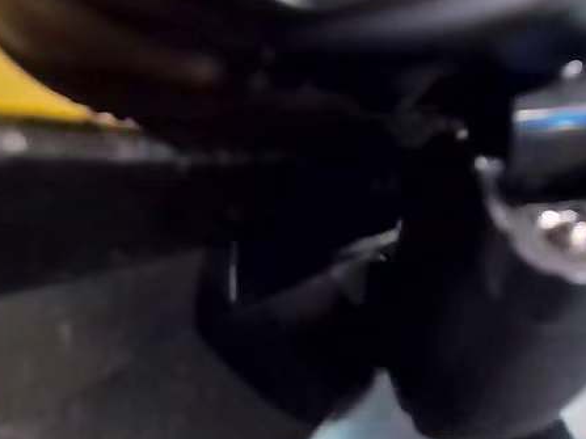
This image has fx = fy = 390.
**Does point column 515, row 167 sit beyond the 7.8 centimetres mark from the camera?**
No

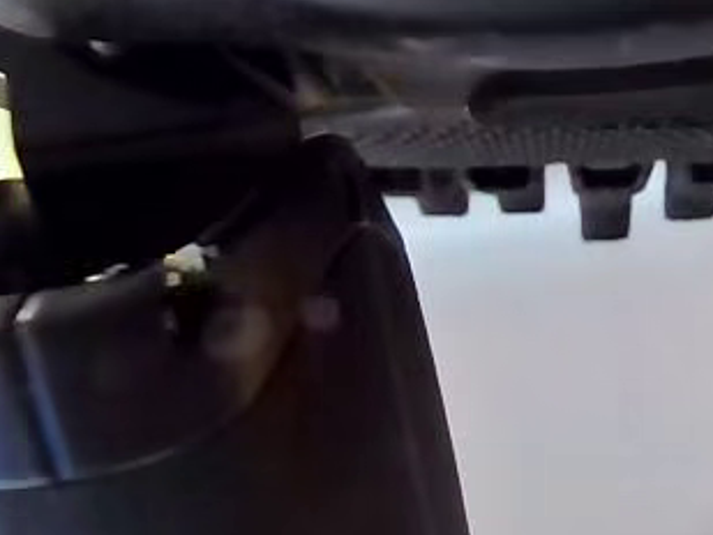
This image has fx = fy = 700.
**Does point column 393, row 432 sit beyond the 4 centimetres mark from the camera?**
Yes

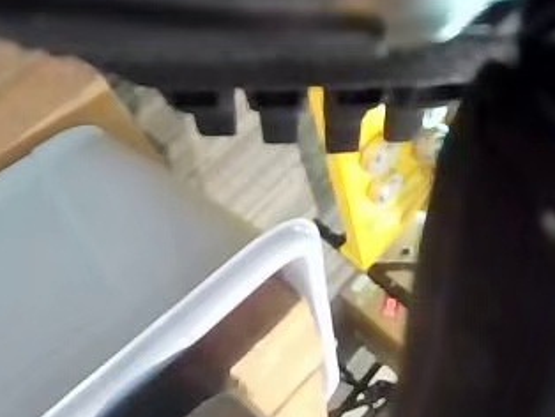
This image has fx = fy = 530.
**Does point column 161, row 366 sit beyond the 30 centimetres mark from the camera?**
Yes

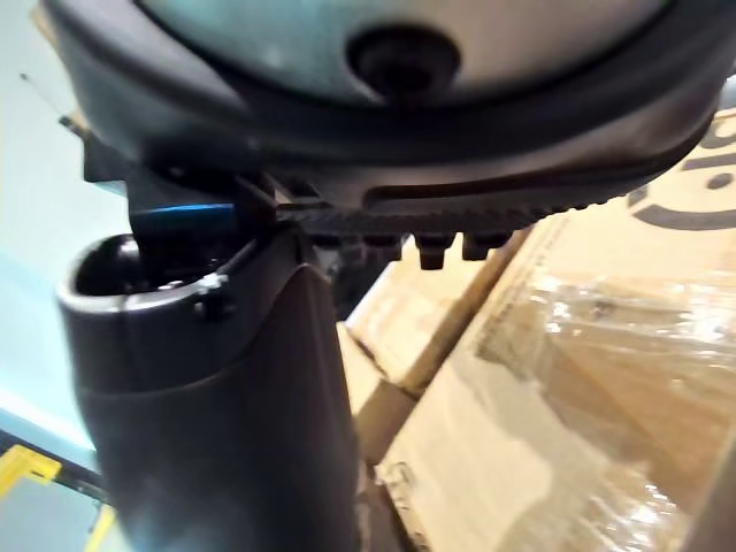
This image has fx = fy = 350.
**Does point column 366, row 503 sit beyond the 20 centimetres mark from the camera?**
No

